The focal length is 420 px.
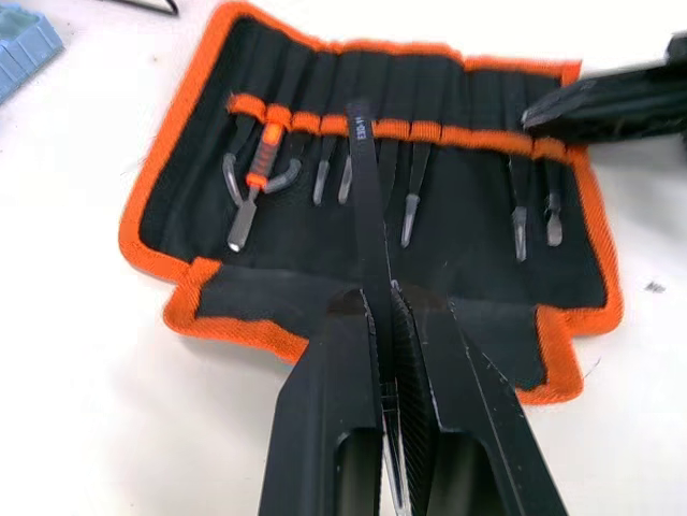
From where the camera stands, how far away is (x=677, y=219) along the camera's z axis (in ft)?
0.672

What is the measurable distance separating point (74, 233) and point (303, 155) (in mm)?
121

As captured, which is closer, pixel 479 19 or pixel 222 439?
pixel 222 439

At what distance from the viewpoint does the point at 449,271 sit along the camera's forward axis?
0.615 ft

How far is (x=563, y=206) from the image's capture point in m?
0.202

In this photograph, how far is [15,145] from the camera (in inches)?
9.42

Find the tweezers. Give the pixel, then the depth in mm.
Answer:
(367, 205), 110 mm

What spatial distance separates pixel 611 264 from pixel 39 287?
0.262m

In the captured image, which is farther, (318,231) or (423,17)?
(423,17)

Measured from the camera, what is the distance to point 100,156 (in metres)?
0.233

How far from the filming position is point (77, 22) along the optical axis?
292mm

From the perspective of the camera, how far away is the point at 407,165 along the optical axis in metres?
0.213

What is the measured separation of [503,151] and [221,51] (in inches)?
6.39

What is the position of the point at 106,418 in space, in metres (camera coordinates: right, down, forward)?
(-0.094, 0.064, 0.166)

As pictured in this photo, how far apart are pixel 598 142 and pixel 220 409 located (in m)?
0.218

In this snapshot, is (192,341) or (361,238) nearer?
(361,238)

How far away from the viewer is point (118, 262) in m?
0.200

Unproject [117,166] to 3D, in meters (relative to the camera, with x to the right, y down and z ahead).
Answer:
(-0.123, -0.050, 0.229)
